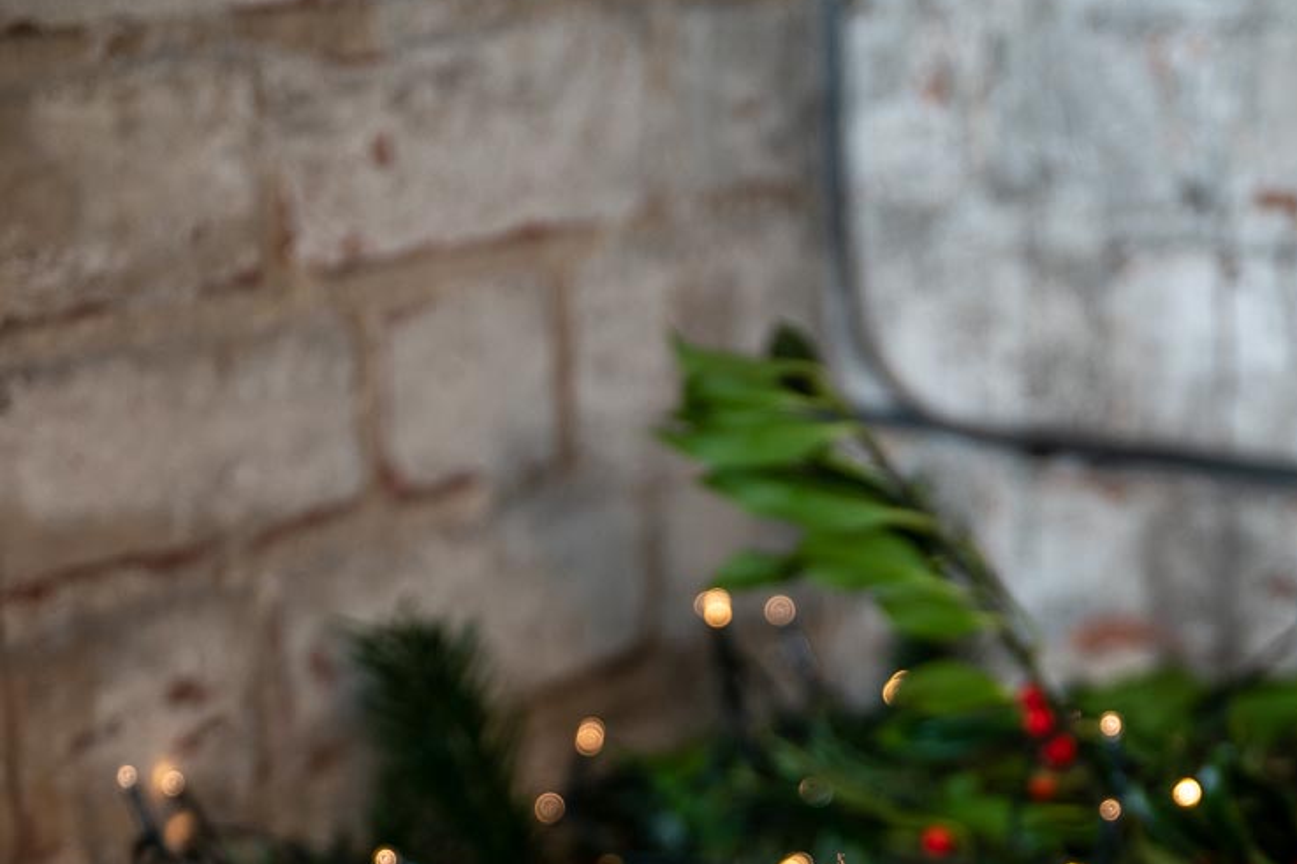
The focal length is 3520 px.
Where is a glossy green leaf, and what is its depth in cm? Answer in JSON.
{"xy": [813, 500], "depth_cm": 132.8}
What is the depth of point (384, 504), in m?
1.446
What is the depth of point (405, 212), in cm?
142.8
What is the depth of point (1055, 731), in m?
1.318
